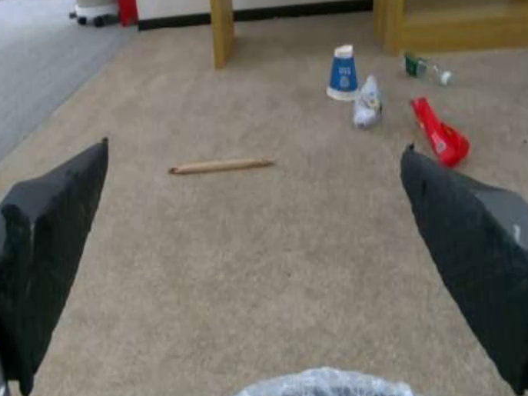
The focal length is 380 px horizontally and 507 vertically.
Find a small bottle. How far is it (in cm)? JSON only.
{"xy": [419, 68], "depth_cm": 120.7}
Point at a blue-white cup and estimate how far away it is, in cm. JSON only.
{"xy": [342, 89], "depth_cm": 115.6}
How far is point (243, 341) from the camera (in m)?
0.588
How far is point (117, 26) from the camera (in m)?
2.330
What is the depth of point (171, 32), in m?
2.041
